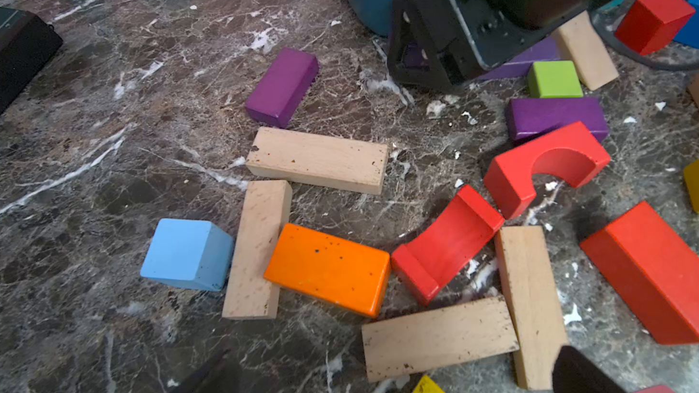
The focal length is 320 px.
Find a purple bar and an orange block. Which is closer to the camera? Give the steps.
Purple bar: pixel (282, 85), depth ~ 23.5 cm
Orange block: pixel (330, 267), depth ~ 16.2 cm
Compare the depths: 16.2 < 23.5
Closer to the camera: orange block
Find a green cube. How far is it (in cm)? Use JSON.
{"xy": [554, 78], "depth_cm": 22.9}
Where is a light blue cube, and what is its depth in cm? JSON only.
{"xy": [187, 253], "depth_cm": 16.7}
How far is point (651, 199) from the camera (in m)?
0.204
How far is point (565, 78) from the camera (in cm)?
22.9
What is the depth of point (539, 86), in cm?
22.7
